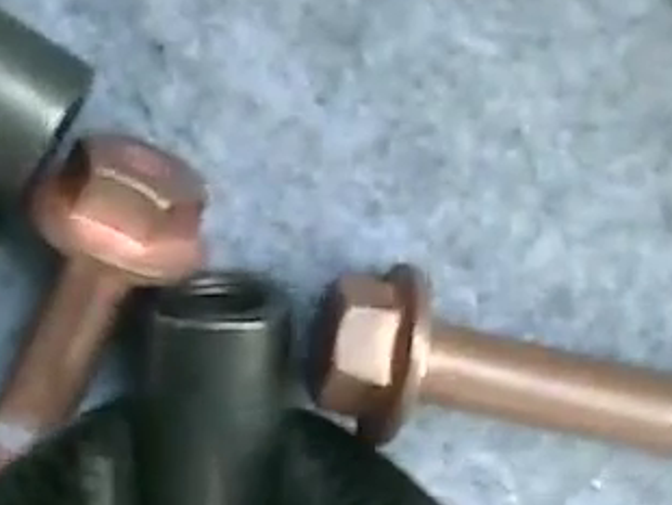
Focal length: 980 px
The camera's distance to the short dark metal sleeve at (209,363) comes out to 10.3 centimeters.
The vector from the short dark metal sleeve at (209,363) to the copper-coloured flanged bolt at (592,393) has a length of 4.7 centimeters.
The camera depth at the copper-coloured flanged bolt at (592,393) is 12.0 centimeters.
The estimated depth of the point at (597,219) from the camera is 11.8 centimeters.
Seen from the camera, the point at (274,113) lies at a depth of 11.2 centimeters.
